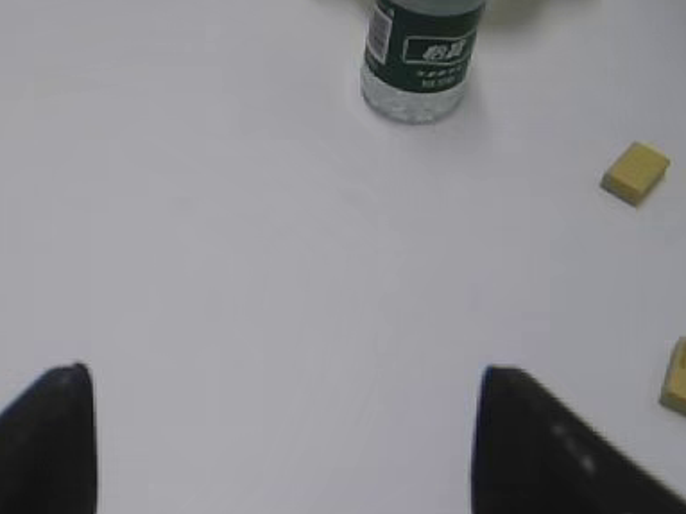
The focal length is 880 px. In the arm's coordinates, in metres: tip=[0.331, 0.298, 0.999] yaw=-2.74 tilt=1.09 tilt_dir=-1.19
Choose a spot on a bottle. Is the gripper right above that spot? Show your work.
Bottle: pixel (428, 11)
Spot straight below the gripper: below the image
Offset right in the image ≈ 0.084 m
Offset up in the image ≈ 0.305 m
Image right, in the arm's axes = (cos(yaw), sin(yaw)) = (cos(-2.74), sin(-2.74)) = (-0.920, -0.391)
Image up, in the arm's axes = (-sin(yaw), cos(yaw)) = (0.391, -0.920)
Move = offset right × image right + offset up × image up = 0.084 × (-0.920, -0.391) + 0.305 × (0.391, -0.920) = (0.042, -0.313) m
Goal = tip + move = (0.331, 0.298) + (0.042, -0.313) = (0.373, -0.015) m
Length of the move = √(0.042² + (-0.313)²) = 0.316 m
Lined up (within 0.02 m)? 0.316 ≥ 0.02, so no
